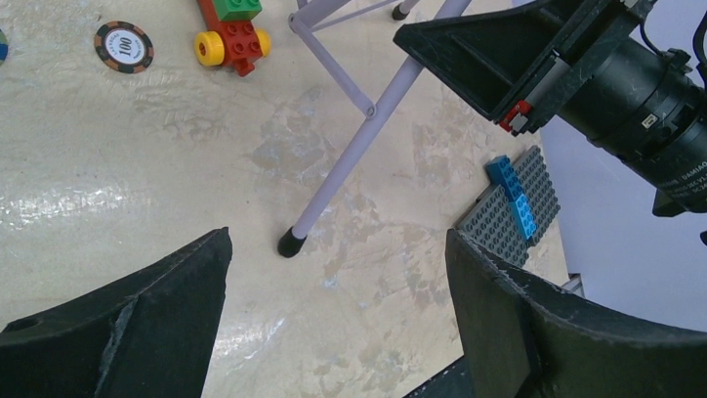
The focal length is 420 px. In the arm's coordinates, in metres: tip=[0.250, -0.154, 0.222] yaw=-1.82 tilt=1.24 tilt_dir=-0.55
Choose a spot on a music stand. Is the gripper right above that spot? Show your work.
Music stand: pixel (350, 149)
Where the gripper would land: (148, 261)
Gap right in the image ≈ 0.100 m
Gap up in the image ≈ 0.082 m
Image right, in the arm's axes = (cos(yaw), sin(yaw)) = (cos(-1.82), sin(-1.82)) = (-0.247, -0.969)
Image up, in the arm's axes = (-sin(yaw), cos(yaw)) = (0.969, -0.247)
Move = gap right × image right + gap up × image up = 0.100 × (-0.247, -0.969) + 0.082 × (0.969, -0.247) = (0.055, -0.117) m
New position = tip + move = (0.250, -0.154) + (0.055, -0.117) = (0.305, -0.271) m
Length of the move = √(0.055² + (-0.117)²) = 0.129 m
Lined up (within 0.02 m)? 0.129 ≥ 0.02, so no
